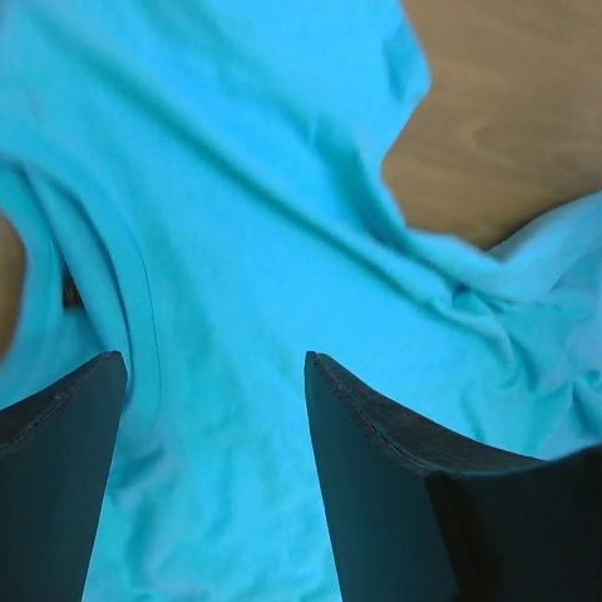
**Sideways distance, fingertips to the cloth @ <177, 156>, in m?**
0.023 m to the left, roughly.

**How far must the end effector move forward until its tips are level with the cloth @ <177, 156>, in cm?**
The cloth @ <177, 156>: 14.1 cm.

